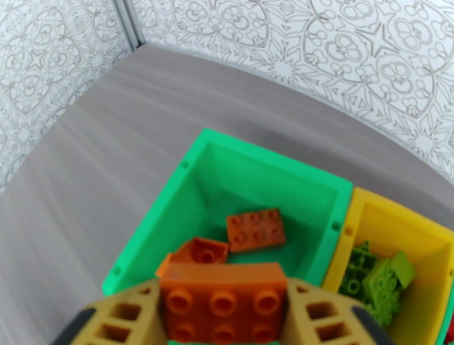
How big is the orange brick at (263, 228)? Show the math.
True span ≈ 4.8 cm
Edge pixels: (227, 235), (283, 225)
Span in pixels = √((283 - 227)² + (235 - 225)²) = 57 px
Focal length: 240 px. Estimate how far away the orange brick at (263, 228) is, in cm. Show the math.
Distance = focal length × true span / span in pixels = 240 × 4.8 / 57 = 20.2 cm
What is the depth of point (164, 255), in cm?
17.9
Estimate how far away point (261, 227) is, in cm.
19.7
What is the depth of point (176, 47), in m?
0.428
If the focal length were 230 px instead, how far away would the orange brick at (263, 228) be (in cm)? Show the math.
Distance = focal length × true span / span in pixels = 230 × 4.8 / 57 = 19.4 cm
